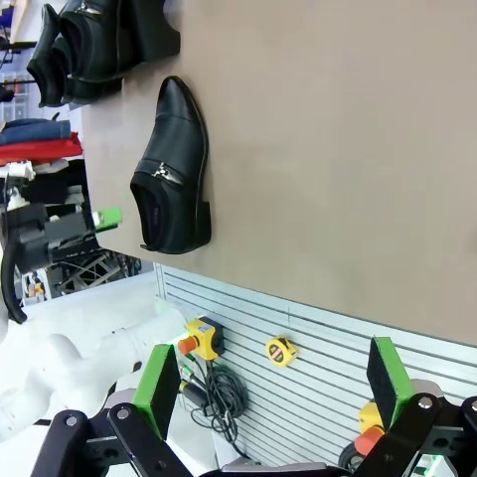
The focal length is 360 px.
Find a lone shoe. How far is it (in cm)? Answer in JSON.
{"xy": [173, 168], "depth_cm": 48.9}
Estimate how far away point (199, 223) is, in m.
0.523
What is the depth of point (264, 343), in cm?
74.5
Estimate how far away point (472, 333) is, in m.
0.303
